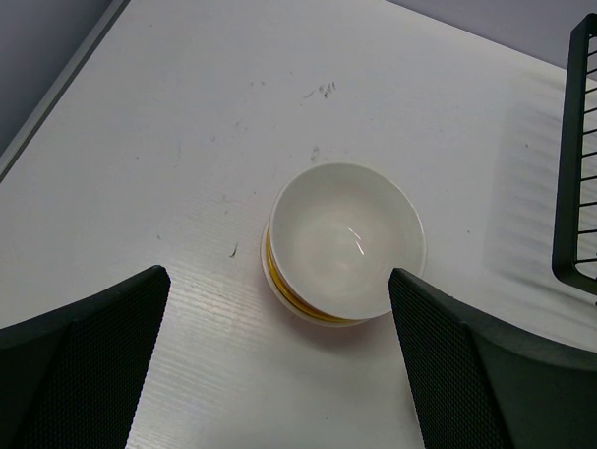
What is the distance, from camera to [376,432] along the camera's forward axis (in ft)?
1.04

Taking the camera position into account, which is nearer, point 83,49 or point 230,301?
point 230,301

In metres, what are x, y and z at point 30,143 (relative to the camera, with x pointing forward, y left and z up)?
(0.363, 0.257, 0.078)

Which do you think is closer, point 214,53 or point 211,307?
point 211,307

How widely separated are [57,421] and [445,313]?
92 mm

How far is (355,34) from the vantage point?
0.47 m

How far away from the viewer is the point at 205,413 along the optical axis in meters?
0.30

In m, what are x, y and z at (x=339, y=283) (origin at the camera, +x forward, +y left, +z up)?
(0.313, -0.033, -0.047)

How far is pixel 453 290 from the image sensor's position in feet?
1.23

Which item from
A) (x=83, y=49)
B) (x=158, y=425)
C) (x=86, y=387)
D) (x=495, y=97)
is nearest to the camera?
(x=86, y=387)

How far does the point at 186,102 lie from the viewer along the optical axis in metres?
0.40

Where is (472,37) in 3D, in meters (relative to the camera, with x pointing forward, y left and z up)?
(0.503, -0.227, 0.243)

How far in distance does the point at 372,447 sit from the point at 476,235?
0.23 m

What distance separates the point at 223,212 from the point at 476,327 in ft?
0.99

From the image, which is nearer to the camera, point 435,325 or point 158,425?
point 435,325

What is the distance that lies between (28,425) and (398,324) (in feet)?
0.36

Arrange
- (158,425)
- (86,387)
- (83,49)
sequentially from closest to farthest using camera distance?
1. (86,387)
2. (158,425)
3. (83,49)

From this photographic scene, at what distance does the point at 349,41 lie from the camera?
0.47 m

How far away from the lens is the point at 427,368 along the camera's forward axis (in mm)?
108

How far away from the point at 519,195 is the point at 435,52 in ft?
0.67

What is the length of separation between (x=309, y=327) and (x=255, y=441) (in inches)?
3.96

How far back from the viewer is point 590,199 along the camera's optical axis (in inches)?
17.06

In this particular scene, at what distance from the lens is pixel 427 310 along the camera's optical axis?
108 millimetres
